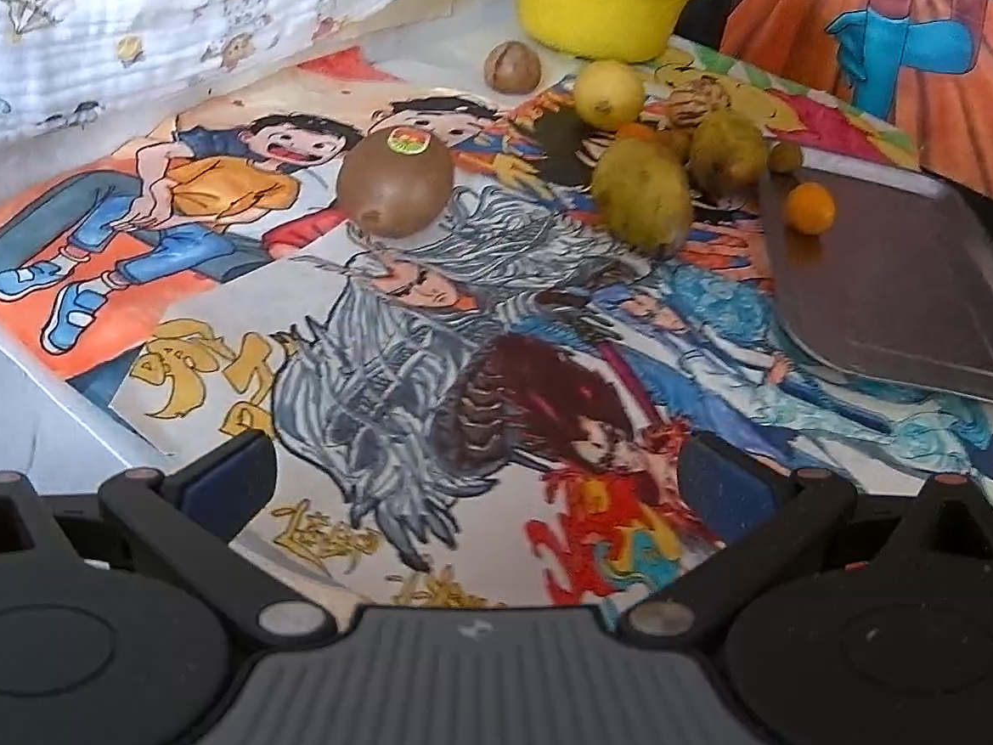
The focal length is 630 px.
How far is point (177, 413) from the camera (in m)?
0.176
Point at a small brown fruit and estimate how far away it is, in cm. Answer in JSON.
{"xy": [393, 186], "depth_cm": 28.0}
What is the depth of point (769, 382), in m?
0.255
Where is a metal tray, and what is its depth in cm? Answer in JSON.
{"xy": [903, 293], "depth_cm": 32.8}
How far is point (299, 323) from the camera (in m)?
0.233
